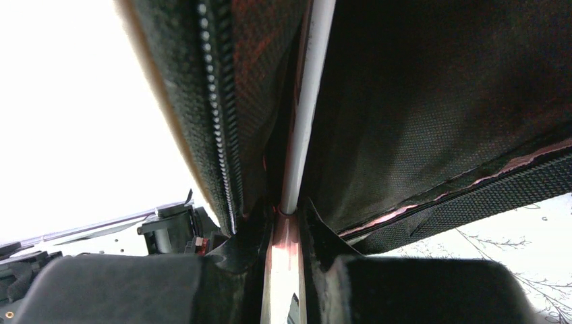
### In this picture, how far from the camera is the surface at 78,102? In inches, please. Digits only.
23.0

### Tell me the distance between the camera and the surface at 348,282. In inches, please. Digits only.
1.3

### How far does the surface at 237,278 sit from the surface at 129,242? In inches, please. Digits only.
19.3

